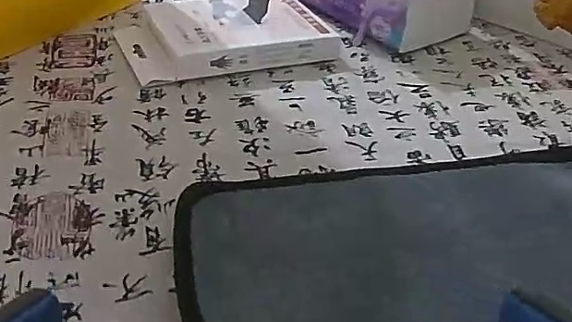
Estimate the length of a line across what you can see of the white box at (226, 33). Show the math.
Actual size ≈ 15.6 cm
Edges: (122, 49), (321, 20)
Size in pixels = √((321 - 122)² + (49 - 20)²) = 201 px
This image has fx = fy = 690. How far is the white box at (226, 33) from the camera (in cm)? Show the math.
Depth = focal length · actual size / size in pixels = 690 · 15.6 / 201 = 53.6 cm
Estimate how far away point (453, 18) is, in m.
0.576
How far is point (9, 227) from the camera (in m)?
0.343
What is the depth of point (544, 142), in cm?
45.8
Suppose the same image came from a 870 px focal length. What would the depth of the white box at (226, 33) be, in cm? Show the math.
Depth = focal length · actual size / size in pixels = 870 · 15.6 / 201 = 67.5 cm
